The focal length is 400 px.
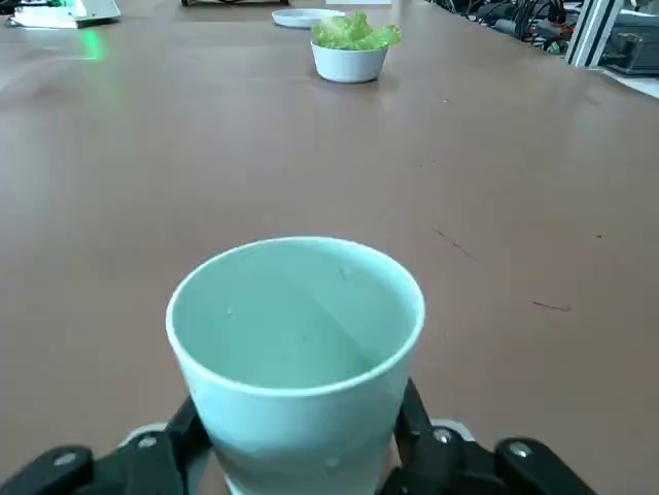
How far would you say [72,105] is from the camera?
0.499 m

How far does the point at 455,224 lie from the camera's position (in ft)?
0.999

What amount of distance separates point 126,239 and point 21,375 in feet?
0.369

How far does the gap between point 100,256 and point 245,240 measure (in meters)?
0.097

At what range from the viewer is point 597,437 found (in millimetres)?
174

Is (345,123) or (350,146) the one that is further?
(345,123)

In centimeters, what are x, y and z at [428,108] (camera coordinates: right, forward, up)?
(12.7, 51.3, 18.1)

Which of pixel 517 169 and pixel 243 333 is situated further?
pixel 517 169

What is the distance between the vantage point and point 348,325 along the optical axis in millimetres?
146

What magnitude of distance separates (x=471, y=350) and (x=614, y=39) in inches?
30.09

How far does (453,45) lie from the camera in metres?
0.824

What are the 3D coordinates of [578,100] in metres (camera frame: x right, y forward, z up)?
(0.347, 0.554, 0.208)

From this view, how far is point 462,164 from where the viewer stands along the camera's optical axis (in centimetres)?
38.7

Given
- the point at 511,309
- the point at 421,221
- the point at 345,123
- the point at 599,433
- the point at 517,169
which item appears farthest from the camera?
the point at 345,123

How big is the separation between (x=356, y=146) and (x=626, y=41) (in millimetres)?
597

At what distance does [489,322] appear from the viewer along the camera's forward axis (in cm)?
22.7

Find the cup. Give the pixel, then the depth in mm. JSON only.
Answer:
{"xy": [299, 352], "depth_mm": 154}

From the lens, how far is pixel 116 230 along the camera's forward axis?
290 millimetres
